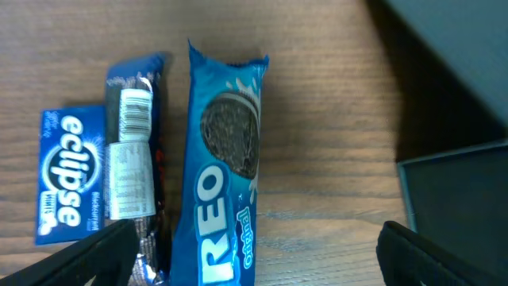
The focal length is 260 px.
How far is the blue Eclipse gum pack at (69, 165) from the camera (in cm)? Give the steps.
Actual size: about 7.5 cm
Opposite edges: (69, 241), (70, 108)
Size in pixels = sqrt((70 - 69)^2 + (241 - 108)^2) = 133 px
Depth = focal length * actual size / size in pixels = 260 * 7.5 / 133 = 14.7 cm
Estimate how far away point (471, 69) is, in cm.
12.3
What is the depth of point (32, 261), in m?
0.15
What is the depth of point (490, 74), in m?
0.12
